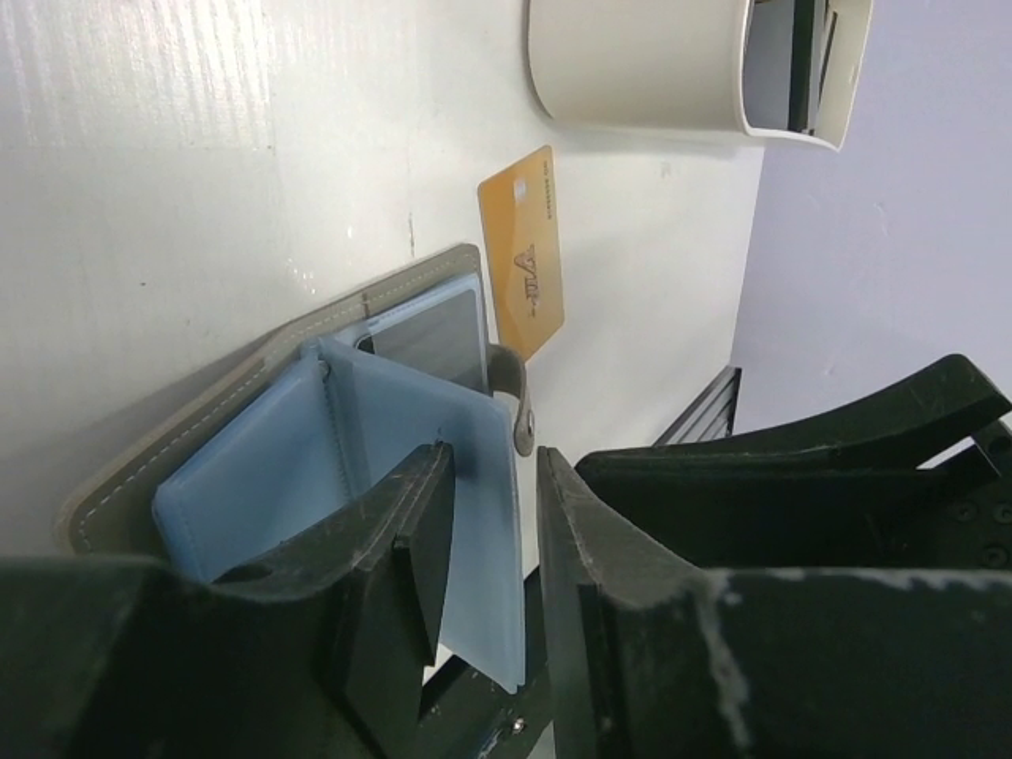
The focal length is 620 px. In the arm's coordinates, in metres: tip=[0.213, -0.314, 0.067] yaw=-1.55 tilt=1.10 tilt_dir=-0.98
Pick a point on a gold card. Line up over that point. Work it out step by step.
Gold card: pixel (517, 196)
Where the gripper would land: (489, 451)
Offset right in the picture ≈ 0.107 m
Offset up in the picture ≈ 0.048 m
Picture right, in the arm's axes = (cos(yaw), sin(yaw)) = (cos(-1.55), sin(-1.55)) = (0.021, -1.000)
Picture up, in the arm's axes = (-sin(yaw), cos(yaw)) = (1.000, 0.021)
Move = offset right × picture right + offset up × picture up = 0.107 × (0.021, -1.000) + 0.048 × (1.000, 0.021) = (0.050, -0.106) m
Goal = tip + move = (0.213, -0.314) + (0.050, -0.106) = (0.263, -0.420) m
Distance to move = √(0.050² + (-0.106)²) = 0.117 m
Lined up before moving (within 0.02 m)? 0.117 ≥ 0.02, so no
